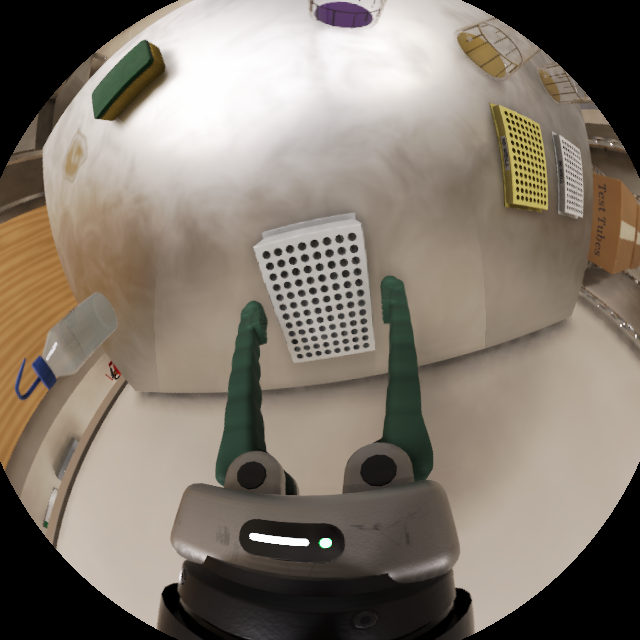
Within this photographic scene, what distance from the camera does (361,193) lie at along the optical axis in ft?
0.52

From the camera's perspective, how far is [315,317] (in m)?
0.17

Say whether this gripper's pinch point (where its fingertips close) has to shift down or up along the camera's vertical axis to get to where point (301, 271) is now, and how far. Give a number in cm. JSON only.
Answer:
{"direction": "up", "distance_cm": 2.0}

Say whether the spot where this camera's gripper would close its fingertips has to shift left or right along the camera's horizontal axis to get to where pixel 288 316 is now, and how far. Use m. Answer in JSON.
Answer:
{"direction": "left", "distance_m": 0.029}

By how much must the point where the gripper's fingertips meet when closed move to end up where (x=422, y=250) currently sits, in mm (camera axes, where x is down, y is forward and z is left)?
(-52, 10, -99)

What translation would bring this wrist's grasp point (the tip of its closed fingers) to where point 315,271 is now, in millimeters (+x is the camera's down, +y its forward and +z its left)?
(-20, -19, 5)

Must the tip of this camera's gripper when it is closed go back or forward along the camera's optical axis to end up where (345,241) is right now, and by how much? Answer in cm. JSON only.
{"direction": "back", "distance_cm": 3.2}

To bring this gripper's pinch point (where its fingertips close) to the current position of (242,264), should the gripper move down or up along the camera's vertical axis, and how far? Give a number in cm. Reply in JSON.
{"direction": "up", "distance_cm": 3.8}

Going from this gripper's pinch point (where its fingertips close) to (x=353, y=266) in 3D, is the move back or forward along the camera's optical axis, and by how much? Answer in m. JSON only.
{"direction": "back", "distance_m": 0.022}

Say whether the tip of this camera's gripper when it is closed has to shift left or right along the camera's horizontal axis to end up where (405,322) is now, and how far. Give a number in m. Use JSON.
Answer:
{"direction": "right", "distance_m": 0.044}

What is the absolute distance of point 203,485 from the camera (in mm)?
33

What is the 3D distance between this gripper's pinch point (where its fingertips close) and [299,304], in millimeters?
19

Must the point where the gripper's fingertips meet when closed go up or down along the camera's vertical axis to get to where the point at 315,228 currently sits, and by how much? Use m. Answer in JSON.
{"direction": "up", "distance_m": 0.055}

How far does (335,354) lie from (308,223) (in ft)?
0.40

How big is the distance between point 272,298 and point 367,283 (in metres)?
0.08

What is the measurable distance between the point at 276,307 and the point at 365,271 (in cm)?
7.6

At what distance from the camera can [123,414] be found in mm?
283

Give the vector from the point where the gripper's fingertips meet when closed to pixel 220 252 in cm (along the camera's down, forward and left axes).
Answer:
(-5.0, 1.1, 9.9)

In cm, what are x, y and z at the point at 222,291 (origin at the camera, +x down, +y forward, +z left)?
(-3.0, 20.6, 10.4)

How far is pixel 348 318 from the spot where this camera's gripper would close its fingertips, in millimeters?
27
